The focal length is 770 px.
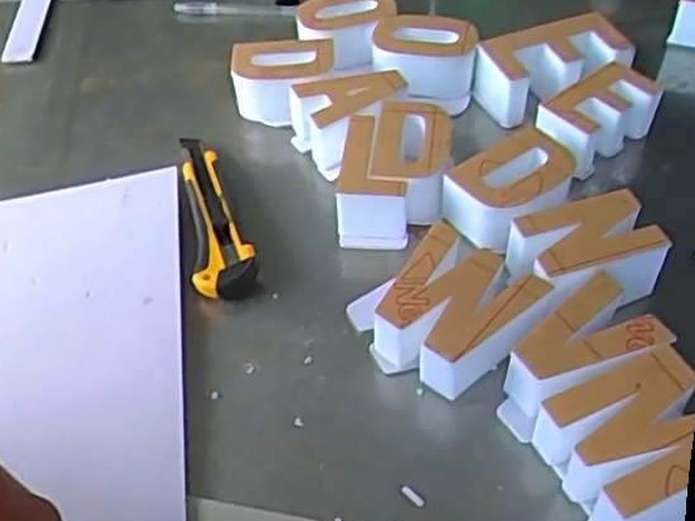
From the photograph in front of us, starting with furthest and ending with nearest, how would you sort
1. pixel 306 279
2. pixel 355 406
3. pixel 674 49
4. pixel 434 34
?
pixel 674 49, pixel 434 34, pixel 306 279, pixel 355 406

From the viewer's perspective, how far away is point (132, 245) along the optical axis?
55.0 centimetres

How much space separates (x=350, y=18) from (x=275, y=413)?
1.173ft

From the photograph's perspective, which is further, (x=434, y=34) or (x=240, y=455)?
(x=434, y=34)

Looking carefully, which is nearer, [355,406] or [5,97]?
[355,406]

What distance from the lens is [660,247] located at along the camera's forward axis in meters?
0.478

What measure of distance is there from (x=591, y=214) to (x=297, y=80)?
0.258m

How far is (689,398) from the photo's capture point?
40.9 cm

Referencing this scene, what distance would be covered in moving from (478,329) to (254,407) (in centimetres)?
14.1

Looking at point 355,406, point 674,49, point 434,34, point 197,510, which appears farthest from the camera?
point 674,49

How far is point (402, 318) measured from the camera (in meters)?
0.446

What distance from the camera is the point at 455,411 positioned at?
0.463m

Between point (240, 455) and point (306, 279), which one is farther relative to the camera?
point (306, 279)

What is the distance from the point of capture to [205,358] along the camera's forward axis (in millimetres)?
496

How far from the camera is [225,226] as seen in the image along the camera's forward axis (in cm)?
54.1

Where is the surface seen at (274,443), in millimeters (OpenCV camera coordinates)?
(-42, 106, 448)

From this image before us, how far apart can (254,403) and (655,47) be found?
505 mm

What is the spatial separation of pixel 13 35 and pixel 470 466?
1.890ft

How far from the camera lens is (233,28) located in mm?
737

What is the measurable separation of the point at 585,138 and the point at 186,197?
292mm

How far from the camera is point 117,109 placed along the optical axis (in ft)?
2.149

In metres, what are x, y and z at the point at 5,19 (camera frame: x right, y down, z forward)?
(-0.340, -0.240, 0.768)

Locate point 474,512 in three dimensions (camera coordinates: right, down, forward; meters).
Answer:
(0.068, 0.136, 0.419)
